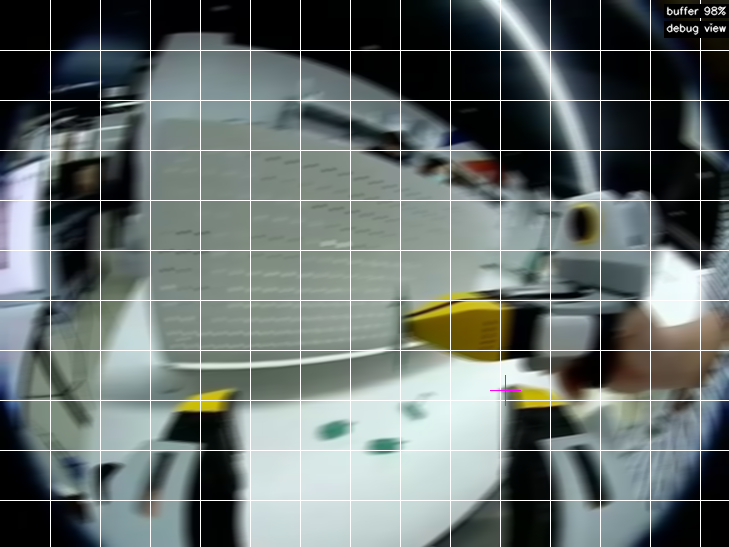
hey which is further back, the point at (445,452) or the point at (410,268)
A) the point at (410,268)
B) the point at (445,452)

A

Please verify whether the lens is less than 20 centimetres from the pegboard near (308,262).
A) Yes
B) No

B

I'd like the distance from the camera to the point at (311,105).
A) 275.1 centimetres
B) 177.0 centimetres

B

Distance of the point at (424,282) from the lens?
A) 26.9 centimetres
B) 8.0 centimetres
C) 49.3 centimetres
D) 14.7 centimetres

C

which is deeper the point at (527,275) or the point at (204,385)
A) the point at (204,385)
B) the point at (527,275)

B

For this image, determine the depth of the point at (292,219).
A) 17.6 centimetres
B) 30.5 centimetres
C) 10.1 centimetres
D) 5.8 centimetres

B

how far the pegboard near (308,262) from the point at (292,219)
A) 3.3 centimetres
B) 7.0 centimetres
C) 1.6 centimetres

B

